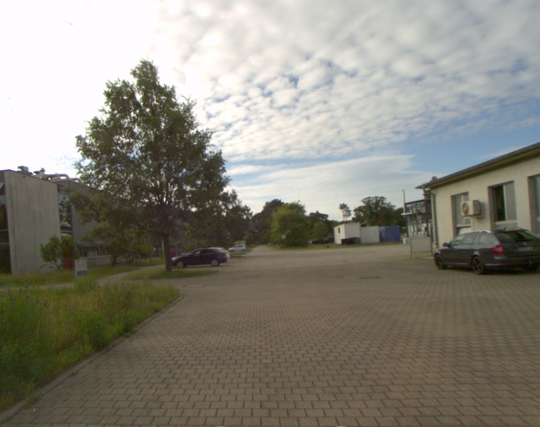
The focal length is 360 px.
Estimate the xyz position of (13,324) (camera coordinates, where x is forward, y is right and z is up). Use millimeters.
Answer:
(3729, -3040, -1299)

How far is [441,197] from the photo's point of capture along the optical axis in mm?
21258

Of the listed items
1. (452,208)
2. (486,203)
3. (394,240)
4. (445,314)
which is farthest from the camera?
(394,240)

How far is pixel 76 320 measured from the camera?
6101 mm

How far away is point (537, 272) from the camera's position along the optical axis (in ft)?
41.7

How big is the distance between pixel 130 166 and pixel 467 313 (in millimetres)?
16227

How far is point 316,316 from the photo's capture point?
774cm

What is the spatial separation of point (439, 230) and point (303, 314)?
16.2 meters

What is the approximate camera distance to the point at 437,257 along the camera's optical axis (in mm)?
15688

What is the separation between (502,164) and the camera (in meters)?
15.7

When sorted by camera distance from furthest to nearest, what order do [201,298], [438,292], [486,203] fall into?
[486,203]
[201,298]
[438,292]

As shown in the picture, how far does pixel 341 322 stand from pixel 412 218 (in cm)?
6762

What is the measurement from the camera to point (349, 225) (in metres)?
61.3

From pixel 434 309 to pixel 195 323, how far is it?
505 cm

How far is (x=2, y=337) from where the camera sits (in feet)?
12.3

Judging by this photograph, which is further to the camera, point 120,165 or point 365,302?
point 120,165

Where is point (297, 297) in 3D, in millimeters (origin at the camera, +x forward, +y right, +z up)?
(10704, 741, -2534)

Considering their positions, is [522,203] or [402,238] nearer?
[522,203]

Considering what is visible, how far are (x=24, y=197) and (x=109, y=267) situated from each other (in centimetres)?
805

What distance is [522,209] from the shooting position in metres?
15.2

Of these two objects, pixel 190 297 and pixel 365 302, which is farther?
pixel 190 297

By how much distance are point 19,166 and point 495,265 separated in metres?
38.6

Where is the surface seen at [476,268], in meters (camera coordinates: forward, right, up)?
(13.20, 6.85, -1.94)
